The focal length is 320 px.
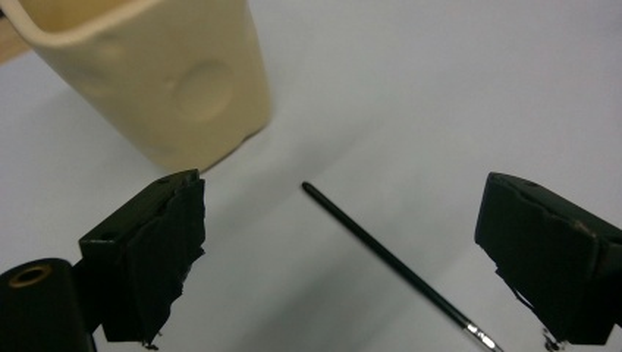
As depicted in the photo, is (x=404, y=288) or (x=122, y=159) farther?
(x=122, y=159)

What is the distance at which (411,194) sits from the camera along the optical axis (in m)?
0.189

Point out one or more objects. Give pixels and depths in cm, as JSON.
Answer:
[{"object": "black pen", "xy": [392, 263], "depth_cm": 17.0}, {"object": "cream cup", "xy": [167, 75], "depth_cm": 12.9}]

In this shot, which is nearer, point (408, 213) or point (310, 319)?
point (310, 319)

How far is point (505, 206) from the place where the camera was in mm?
79

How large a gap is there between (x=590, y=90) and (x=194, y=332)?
291mm

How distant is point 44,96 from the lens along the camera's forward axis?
0.234m

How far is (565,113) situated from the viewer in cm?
20.8

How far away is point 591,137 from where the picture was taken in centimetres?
20.0

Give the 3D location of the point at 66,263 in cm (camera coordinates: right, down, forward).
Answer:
(-4.7, 1.7, 6.0)

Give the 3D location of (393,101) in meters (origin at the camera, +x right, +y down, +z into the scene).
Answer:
(0.058, -0.050, 0.217)

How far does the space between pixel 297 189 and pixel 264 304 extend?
0.067 m

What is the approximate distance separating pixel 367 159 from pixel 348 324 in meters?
0.096

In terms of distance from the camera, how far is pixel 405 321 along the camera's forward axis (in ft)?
0.525

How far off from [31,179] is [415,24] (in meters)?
0.293

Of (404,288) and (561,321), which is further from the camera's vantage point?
(404,288)

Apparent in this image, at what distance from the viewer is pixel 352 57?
0.236m

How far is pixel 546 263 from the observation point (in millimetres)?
68
